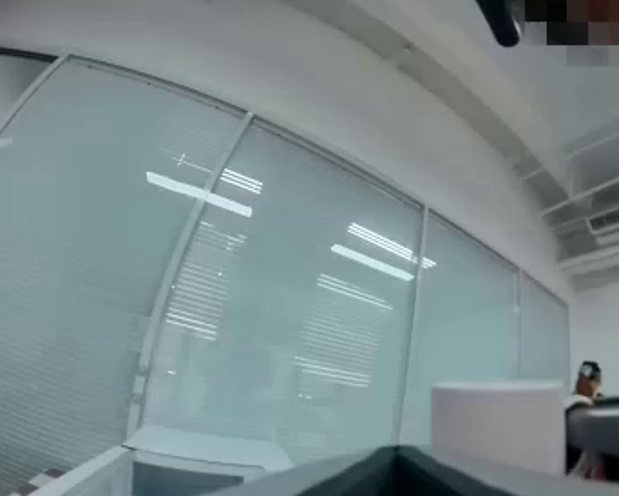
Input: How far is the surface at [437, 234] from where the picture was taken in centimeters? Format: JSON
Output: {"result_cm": 164}
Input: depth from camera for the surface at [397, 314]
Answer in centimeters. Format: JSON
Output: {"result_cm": 134}
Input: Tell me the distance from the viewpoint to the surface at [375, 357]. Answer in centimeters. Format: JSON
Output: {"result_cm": 121}
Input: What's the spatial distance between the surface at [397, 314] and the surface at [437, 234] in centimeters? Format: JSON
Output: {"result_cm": 64}
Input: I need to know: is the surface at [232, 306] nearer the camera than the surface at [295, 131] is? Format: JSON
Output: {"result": true}
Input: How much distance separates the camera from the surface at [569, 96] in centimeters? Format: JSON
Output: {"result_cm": 155}
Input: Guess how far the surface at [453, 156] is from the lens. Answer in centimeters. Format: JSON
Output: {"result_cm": 200}
